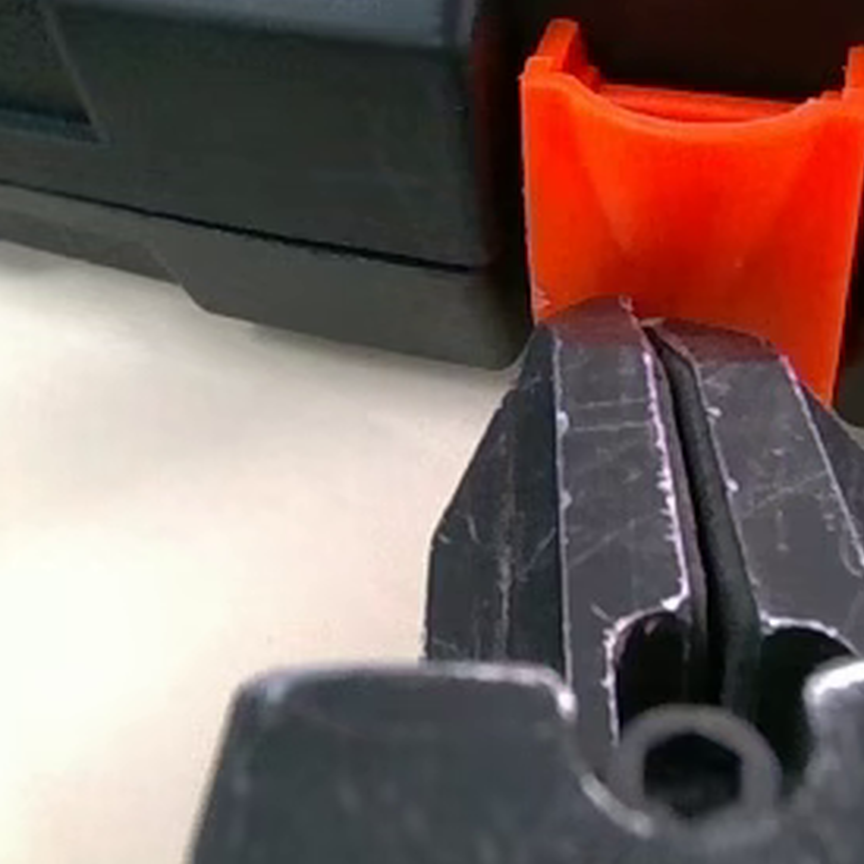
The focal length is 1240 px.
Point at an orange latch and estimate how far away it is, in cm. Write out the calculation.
Pixel: (695, 208)
Edges: (522, 197), (863, 226)
Size in pixels = sqrt((863 - 522)^2 + (226 - 197)^2) = 342 px
True size: about 2.8 cm
Distance from the camera = focal length * true size / size in pixels = 1240 * 2.8 / 342 = 10.2 cm
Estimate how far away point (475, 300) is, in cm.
12.0
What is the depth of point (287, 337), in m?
0.154
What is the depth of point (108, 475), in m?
0.146
